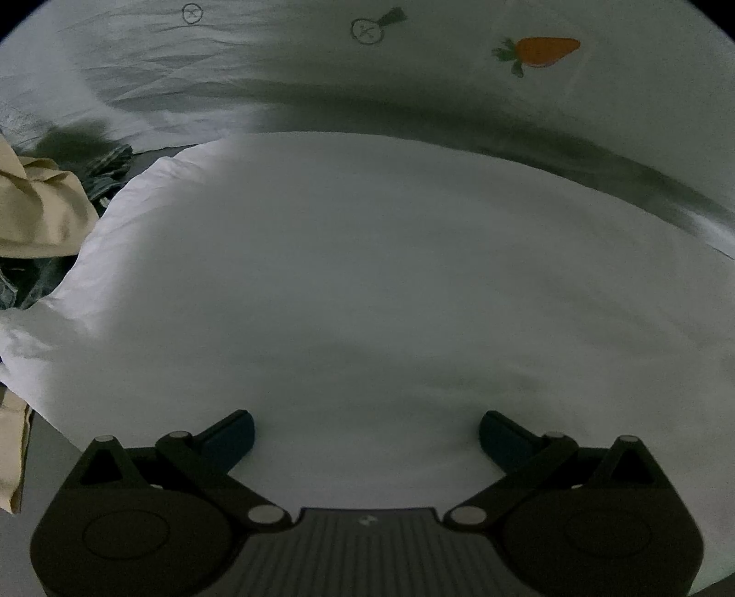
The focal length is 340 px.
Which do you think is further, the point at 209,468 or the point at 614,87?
the point at 614,87

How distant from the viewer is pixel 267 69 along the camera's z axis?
0.278 meters

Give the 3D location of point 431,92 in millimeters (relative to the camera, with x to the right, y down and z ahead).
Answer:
(65, -251, 288)

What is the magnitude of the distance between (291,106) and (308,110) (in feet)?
0.068

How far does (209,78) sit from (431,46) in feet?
0.814

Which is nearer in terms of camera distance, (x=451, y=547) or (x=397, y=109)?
(x=451, y=547)

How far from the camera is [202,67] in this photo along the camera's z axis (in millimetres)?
269

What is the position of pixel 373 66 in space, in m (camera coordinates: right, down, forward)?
(0.005, -0.273, 0.272)

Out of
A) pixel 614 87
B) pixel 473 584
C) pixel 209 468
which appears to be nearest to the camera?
pixel 473 584

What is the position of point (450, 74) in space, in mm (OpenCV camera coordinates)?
(82, -263, 267)

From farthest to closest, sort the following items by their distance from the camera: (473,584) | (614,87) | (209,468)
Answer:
(614,87), (209,468), (473,584)

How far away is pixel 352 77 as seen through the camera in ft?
0.934

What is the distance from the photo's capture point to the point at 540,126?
29.1cm

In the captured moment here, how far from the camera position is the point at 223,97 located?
0.306 meters

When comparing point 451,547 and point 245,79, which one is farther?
point 245,79

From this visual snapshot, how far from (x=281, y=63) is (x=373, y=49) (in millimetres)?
98

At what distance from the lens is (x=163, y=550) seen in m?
0.044

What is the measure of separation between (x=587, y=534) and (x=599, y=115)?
0.407 m

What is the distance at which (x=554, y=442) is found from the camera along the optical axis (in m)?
0.089

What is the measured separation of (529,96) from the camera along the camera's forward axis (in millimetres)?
266

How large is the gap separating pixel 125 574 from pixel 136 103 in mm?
506

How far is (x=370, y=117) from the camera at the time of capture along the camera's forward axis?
0.324 metres

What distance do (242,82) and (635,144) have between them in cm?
46.0
